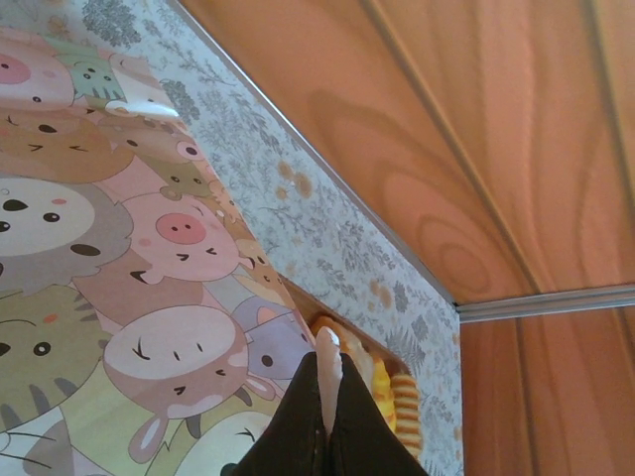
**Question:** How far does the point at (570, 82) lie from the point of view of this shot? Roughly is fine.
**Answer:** About 49 cm

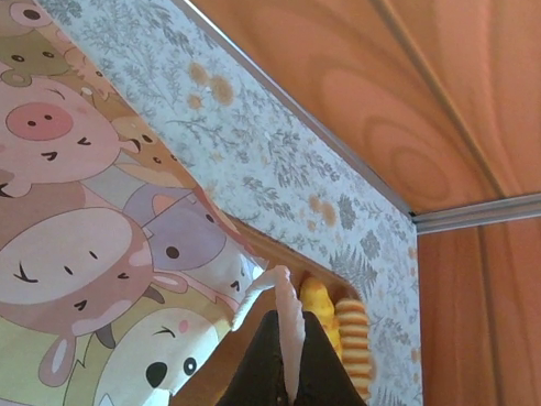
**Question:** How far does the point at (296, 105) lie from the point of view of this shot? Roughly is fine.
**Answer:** About 67 cm

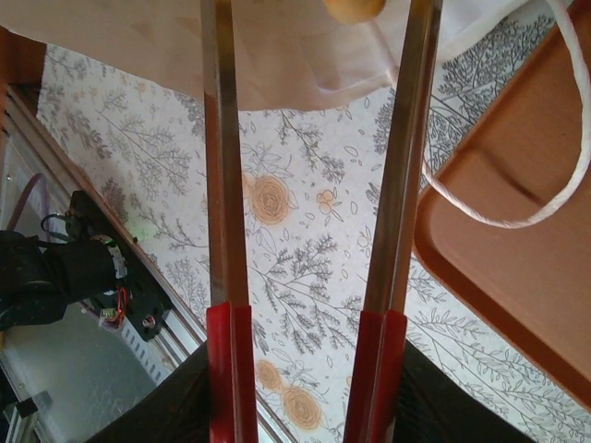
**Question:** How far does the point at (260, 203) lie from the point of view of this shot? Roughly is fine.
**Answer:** About 29 cm

